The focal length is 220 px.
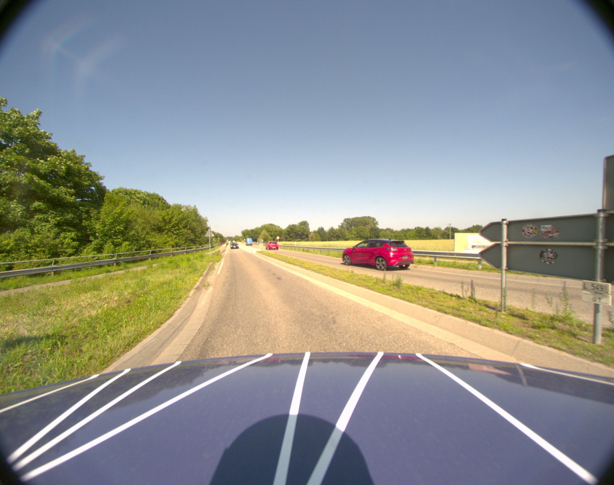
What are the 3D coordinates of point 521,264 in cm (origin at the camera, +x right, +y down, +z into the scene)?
(332, 30, 335)

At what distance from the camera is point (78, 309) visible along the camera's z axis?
5.28 metres

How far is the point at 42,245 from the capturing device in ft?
43.5

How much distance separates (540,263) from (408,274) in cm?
716

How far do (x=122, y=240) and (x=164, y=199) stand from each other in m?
31.5

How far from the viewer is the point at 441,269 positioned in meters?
10.4

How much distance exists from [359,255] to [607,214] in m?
9.24

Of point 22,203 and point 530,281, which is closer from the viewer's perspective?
point 530,281

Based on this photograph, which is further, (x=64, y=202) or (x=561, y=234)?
(x=64, y=202)

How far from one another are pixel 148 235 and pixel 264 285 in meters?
24.9

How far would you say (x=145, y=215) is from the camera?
26.4 metres

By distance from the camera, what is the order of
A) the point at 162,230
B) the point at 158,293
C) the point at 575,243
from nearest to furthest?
the point at 575,243
the point at 158,293
the point at 162,230

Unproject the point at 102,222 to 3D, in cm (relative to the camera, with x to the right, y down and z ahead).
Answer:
(-1640, -176, 1723)

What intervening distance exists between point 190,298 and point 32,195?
2129 cm

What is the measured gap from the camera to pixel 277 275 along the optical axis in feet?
33.7

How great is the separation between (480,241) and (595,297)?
1.61 metres

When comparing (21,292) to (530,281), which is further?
(21,292)

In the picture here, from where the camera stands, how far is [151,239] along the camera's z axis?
24.8m

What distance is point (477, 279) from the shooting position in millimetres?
8558

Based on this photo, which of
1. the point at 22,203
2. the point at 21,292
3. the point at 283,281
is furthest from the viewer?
the point at 22,203

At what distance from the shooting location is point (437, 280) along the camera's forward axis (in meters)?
8.59

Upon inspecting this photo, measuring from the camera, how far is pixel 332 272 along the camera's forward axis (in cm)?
963

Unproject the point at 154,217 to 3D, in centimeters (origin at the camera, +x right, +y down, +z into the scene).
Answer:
(-1934, -340, 2707)
